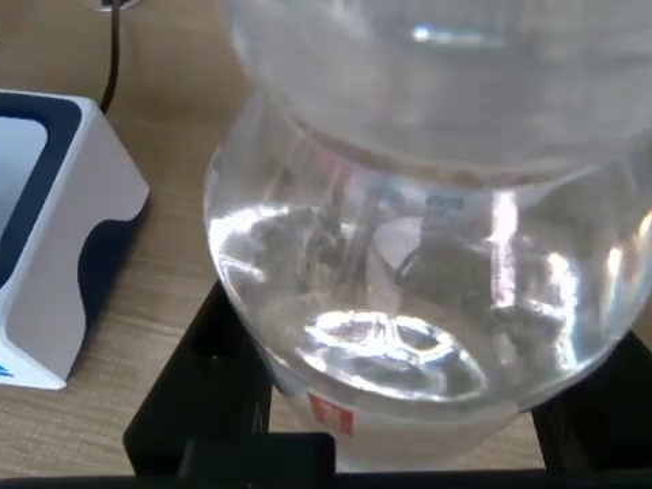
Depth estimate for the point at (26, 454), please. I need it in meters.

0.167 meters

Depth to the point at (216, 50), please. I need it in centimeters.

29.4 centimeters

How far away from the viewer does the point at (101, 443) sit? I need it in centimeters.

16.9 centimeters

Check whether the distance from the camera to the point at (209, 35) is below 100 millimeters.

nope

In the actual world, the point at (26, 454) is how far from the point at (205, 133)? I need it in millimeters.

171 millimeters

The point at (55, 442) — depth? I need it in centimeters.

16.9 centimeters

